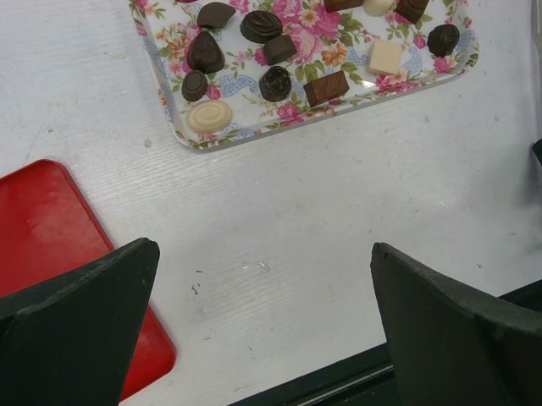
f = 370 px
For the fingertips to be even with the flowered tray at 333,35, the arm must advance 9.8 inches.
The chocolate at 275,82 lies ahead of the gripper tips, along the gripper axis, by 7.7 inches.
Only counting the approach direction, the shallow red plastic lid is forward of the fingertip plane by 3.3 inches.
For alignment with the shallow red plastic lid, the direction of travel is left.
